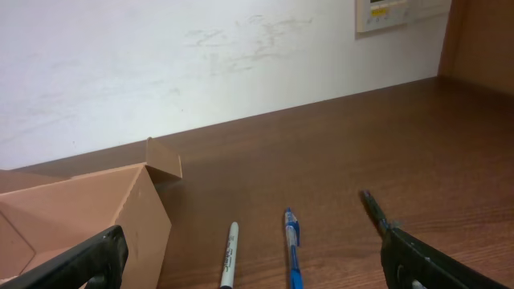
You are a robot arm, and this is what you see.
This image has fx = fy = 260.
how far forward along the gripper's pointing direction is the blue pen at pixel x=291, y=221 relative to the finger tips
(A) 175 millimetres (B) 104 millimetres
Answer: A
State whether the blue pen at pixel x=291, y=221 appears left or right of the gripper.
(A) right (B) left
Answer: A
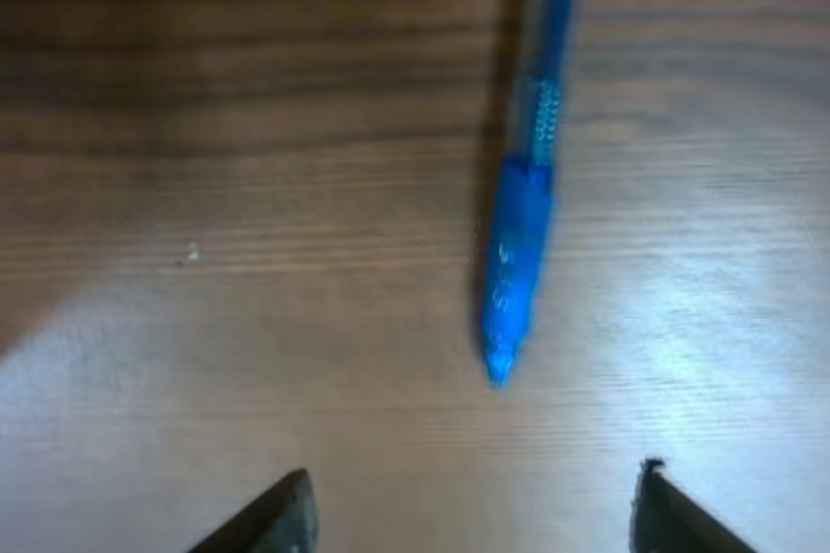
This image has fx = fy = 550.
how far forward along the gripper's pointing direction is the blue pen at pixel x=527, y=171 relative to the finger tips
(A) 18 millimetres (B) 148 millimetres (C) 73 millimetres (D) 36 millimetres
Answer: D
